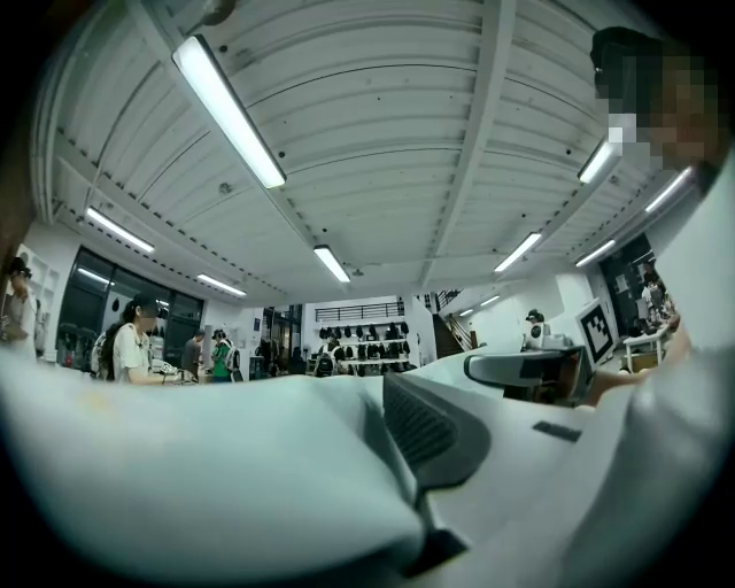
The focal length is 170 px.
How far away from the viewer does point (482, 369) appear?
13.7cm

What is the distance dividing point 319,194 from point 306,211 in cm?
33.7

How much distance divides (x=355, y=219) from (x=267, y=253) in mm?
1688

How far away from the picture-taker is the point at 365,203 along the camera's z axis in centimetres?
191.3

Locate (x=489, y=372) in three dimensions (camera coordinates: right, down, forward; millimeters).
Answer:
(113, 74, 132)

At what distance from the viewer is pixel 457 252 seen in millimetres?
2983

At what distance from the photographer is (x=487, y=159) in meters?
1.243

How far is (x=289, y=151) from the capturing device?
1.205 metres

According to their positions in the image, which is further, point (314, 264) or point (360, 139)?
point (314, 264)

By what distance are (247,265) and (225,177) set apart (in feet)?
6.861

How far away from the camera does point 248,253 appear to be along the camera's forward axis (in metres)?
2.647

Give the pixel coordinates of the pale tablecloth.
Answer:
[208, 461]

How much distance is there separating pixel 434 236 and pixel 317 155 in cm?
198.5

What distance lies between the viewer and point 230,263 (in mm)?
2874

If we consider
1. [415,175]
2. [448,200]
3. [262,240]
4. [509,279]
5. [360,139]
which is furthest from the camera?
[509,279]

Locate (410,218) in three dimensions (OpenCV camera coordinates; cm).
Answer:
(58.3, -99.5, 218.6)

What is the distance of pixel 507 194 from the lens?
64.00 inches

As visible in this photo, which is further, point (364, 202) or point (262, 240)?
point (262, 240)
